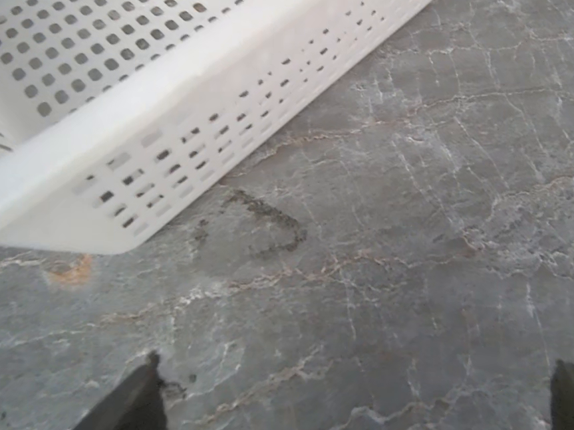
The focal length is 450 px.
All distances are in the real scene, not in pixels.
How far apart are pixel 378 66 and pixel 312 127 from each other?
5.2 centimetres

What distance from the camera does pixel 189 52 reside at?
0.385 feet

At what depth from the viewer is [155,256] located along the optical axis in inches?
8.29

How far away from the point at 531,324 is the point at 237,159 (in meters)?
0.138

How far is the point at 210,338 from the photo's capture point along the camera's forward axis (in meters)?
0.192

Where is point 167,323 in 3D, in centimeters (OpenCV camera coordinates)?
(-4.6, 3.9, 19.8)

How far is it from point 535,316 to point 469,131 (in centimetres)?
8.5

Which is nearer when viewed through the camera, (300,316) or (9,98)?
(300,316)

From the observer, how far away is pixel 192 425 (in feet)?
0.597

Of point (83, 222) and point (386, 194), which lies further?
point (386, 194)

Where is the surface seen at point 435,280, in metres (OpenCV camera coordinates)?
(0.063, 0.025, 0.186)

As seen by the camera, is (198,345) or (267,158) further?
(267,158)

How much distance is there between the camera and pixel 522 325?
0.173 m

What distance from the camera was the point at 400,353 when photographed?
6.99 inches

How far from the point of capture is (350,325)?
185 millimetres

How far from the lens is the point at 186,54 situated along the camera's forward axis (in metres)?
0.117

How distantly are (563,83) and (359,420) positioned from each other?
0.600 ft

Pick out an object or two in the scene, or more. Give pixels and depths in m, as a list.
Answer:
- white plastic basket (124, 111): 0.112 m
